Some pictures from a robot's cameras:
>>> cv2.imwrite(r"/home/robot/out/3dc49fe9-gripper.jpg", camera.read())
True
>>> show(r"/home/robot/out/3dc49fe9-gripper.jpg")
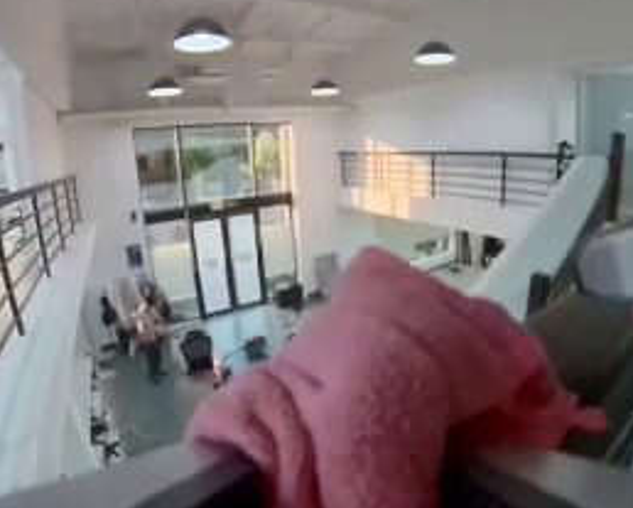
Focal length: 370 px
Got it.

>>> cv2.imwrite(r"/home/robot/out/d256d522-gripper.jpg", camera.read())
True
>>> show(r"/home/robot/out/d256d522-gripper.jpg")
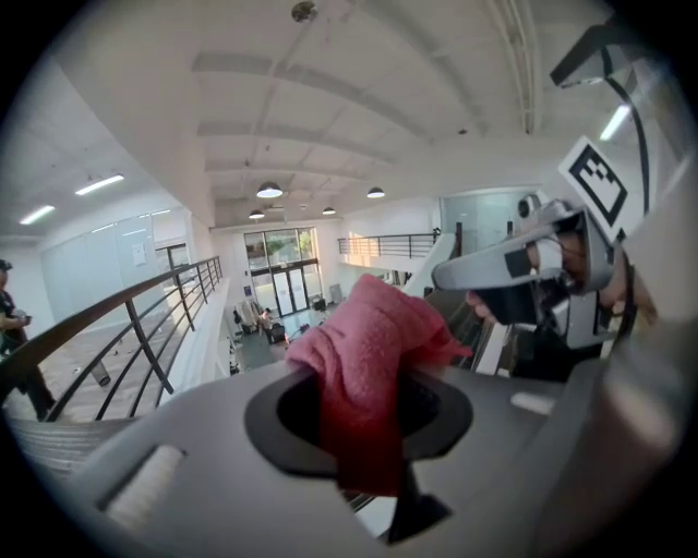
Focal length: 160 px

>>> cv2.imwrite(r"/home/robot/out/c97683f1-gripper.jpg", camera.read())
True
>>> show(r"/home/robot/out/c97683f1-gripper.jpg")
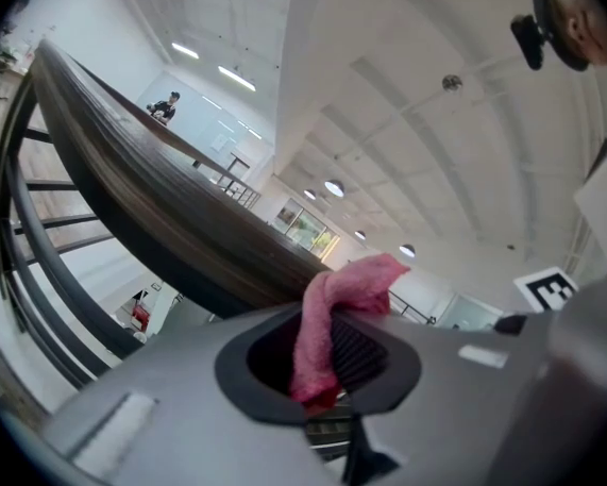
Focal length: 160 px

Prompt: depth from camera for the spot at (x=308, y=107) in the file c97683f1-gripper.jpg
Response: I'd estimate 2.41 meters.

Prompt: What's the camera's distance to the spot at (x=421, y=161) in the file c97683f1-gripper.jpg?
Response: Somewhere near 2.70 meters.

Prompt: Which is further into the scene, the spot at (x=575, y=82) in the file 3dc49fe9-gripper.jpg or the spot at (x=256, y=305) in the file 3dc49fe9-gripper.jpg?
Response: The spot at (x=256, y=305) in the file 3dc49fe9-gripper.jpg.

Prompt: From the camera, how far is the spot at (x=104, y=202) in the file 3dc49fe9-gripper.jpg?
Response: I'd say 6.34 meters.

